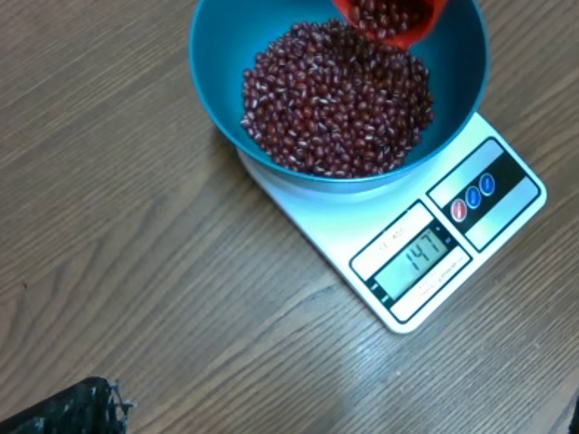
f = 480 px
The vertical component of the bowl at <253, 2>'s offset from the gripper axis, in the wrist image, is 7.3 centimetres up.
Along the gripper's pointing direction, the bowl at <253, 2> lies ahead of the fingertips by 26.7 centimetres.
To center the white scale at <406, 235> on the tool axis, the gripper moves 3.7 centimetres to the right and 6.9 centimetres down.
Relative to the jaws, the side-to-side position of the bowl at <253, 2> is 6.3 centimetres to the left.
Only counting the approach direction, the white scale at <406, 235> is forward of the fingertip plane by 22.2 centimetres.
